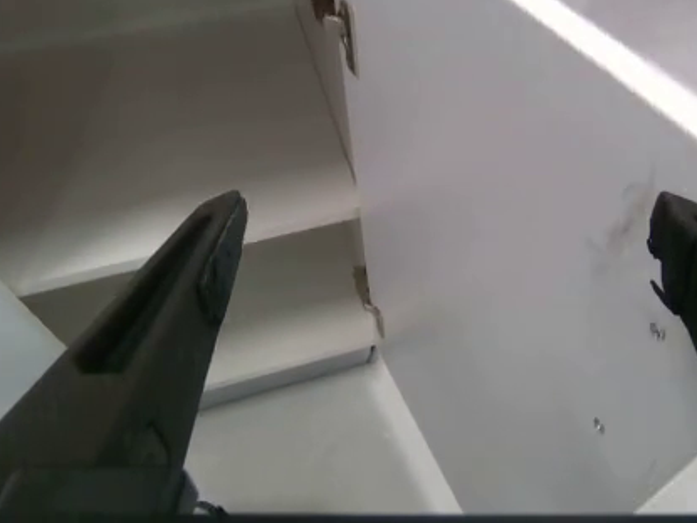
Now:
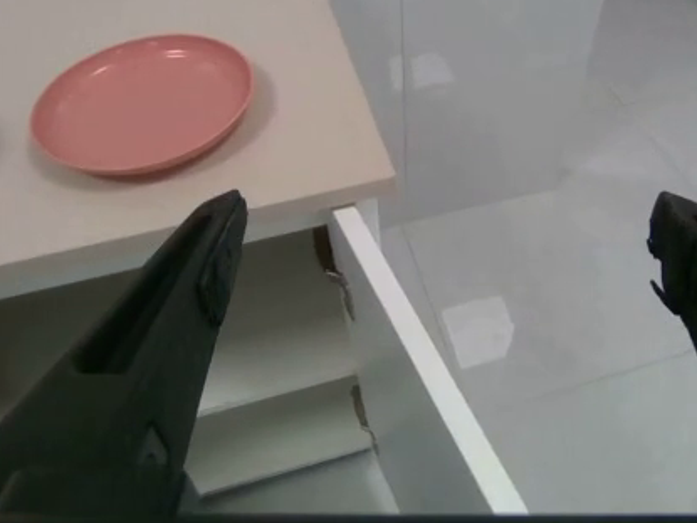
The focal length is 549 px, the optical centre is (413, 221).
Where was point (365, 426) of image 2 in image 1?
[367, 304]
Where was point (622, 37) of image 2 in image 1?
out of view
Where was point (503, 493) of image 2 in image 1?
[562, 12]
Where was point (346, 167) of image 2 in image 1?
out of view
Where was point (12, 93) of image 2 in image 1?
out of view
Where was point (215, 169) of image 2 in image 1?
out of view
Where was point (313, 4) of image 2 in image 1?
out of view
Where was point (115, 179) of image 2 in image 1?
out of view
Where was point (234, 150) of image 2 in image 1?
out of view
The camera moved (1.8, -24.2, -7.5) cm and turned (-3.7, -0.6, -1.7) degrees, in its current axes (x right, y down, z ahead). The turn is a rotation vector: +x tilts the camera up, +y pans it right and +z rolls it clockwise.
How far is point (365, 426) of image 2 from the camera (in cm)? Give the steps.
Match in image 1: (367, 304)
Lens distortion: small
Without the rotation = (367, 304) rotated by (3.7, 0.6, 1.7) degrees = (371, 267)
Disparity in y = 267 - 426 = -159 px
Pixels from centre = 267 - 221 = 46 px
Depth = (focal length * move down - pixels from centre * move ahead) / disparity = (549 * (-24.2) - 46 * (-7.5)) / (-159) = (-13285.8 - (-345)) / (-159) = -12940.8 / (-159) = 81.4 cm
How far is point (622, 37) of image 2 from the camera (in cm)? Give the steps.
Match in image 1: out of view, so can't triangulate
Depth by eye ~ 173.9 cm
